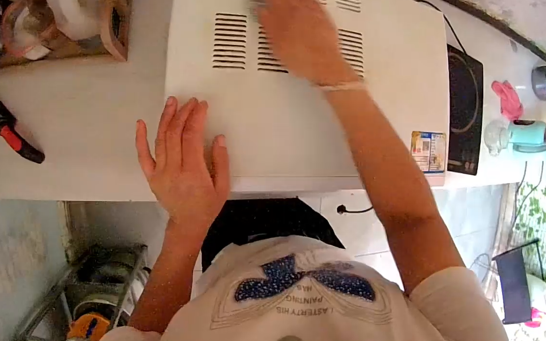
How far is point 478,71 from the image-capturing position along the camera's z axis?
74.4 centimetres

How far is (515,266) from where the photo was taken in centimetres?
154.4

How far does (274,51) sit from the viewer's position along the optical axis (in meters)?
0.34

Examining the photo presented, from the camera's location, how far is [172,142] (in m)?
0.30

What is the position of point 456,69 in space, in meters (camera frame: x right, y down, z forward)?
(0.552, -0.296, 0.732)

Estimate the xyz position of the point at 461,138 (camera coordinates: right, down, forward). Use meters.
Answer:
(0.546, -0.090, 0.733)

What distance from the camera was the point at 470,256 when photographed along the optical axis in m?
2.06

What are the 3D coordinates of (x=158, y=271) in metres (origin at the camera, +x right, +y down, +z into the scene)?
(-0.144, 0.129, 0.344)

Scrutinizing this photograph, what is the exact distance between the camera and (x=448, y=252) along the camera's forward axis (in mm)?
283

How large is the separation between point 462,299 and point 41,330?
3.335 ft

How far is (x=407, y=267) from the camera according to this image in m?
0.30

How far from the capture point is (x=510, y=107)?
839mm

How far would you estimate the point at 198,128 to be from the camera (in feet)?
1.00
